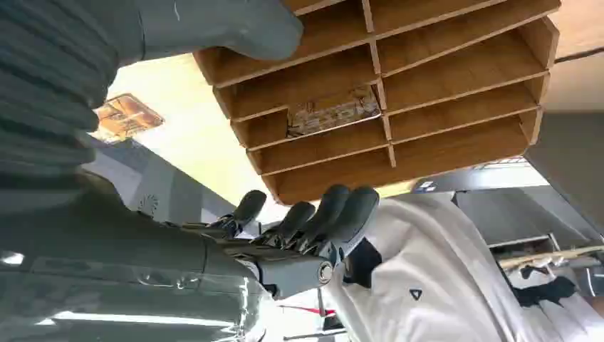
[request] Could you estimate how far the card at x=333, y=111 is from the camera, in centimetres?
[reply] 17.9cm
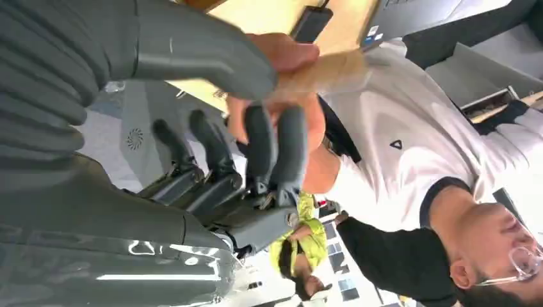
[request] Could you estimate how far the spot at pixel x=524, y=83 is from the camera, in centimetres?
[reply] 240.7cm
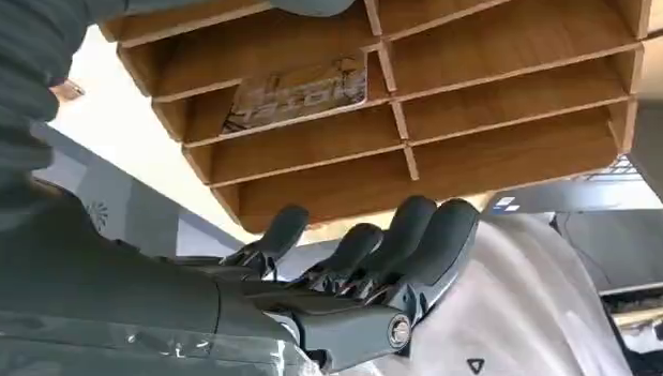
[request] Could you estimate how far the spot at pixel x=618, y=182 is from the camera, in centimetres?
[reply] 57.5cm
